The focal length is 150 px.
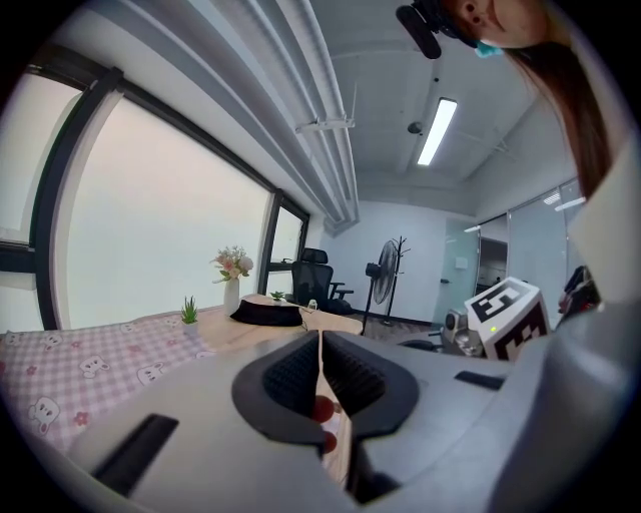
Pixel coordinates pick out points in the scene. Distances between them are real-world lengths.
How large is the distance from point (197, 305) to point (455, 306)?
161.95 inches

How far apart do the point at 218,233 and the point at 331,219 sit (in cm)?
223.9

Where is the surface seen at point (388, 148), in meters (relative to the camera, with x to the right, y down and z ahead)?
(1.315, -2.078, 2.404)

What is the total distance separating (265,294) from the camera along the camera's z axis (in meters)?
1.649

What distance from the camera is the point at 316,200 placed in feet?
6.758

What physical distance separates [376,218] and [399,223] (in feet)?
1.639

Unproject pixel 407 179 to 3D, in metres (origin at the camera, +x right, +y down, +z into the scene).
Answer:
(1.992, -1.753, 2.954)

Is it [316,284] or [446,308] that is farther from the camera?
[446,308]

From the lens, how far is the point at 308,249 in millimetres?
1881

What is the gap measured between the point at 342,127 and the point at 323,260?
139.7 centimetres

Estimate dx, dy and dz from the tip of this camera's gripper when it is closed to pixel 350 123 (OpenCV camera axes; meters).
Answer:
(0.190, -0.924, 0.682)

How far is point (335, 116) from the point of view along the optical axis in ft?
2.565

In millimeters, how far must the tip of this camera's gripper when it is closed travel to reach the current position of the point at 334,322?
781

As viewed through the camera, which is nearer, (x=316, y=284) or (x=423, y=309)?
(x=316, y=284)

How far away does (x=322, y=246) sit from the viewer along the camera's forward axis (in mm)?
2619

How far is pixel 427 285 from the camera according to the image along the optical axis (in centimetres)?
266.9

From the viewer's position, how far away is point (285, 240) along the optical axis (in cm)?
206.1

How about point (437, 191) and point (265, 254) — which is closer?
point (265, 254)

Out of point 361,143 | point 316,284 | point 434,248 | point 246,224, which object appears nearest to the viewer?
point 246,224

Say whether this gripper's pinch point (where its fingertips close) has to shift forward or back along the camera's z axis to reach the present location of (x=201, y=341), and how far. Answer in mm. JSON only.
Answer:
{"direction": "forward", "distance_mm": 288}

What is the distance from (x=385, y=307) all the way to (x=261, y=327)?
2.848m

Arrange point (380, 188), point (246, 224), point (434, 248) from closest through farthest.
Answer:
1. point (246, 224)
2. point (434, 248)
3. point (380, 188)

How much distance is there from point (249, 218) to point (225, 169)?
20.00 inches

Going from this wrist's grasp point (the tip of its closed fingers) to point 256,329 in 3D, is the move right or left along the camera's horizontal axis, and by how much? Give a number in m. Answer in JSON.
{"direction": "left", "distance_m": 0.277}

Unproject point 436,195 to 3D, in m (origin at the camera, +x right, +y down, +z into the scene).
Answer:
(2.588, -1.352, 2.744)

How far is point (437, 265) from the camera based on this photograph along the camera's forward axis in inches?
104.12

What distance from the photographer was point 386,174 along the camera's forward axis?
3099mm
